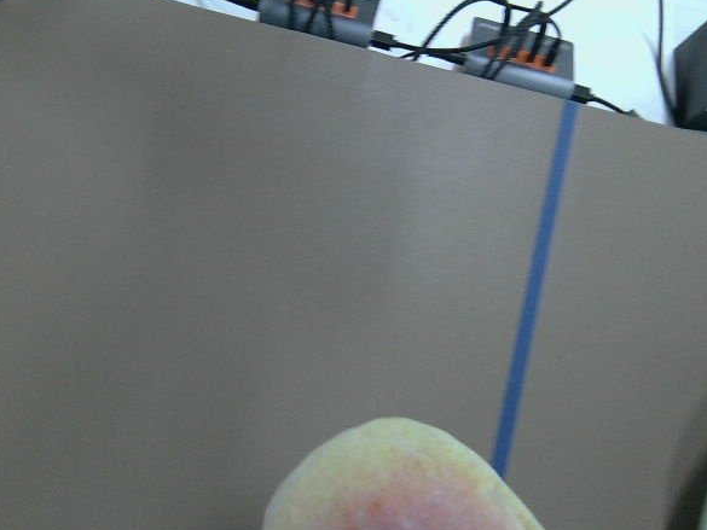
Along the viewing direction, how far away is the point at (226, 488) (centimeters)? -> 29.1 centimeters
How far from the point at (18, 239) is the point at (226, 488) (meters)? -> 0.174 meters
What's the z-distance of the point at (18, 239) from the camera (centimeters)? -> 30.4 centimeters
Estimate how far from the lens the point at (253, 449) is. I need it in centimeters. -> 29.6 centimeters
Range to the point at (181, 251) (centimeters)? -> 31.4 centimeters
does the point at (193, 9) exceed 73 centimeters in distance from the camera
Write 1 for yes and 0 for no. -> 0
